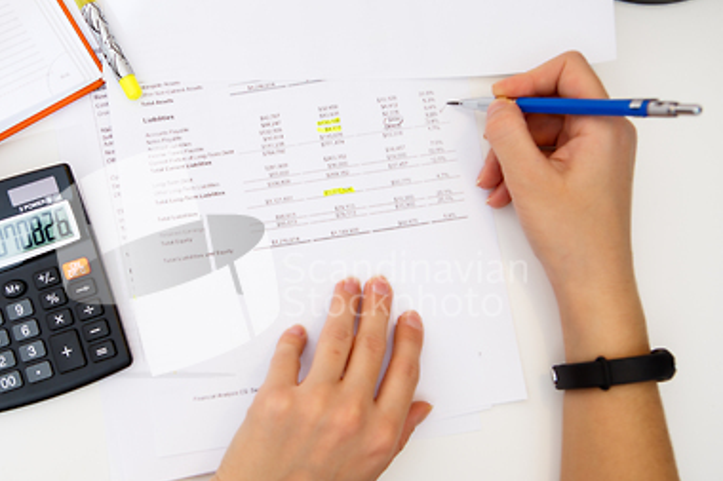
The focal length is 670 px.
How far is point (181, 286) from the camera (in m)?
0.391
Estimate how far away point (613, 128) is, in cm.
37.1
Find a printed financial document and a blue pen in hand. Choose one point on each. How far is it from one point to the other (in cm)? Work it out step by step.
Printed financial document: pixel (286, 248), depth ≈ 39.6 cm
Blue pen in hand: pixel (590, 107), depth ≈ 35.8 cm
Offset across the image ≈ 17.9 cm
Depth offset = 39.6 − 35.8 = 3.8 cm
Total distance = √(offset across the image² + depth offset²) = √(17.9² + 3.8²) = 18.3 cm
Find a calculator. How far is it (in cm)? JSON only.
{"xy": [16, 291], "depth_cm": 37.7}
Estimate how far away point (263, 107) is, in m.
0.402
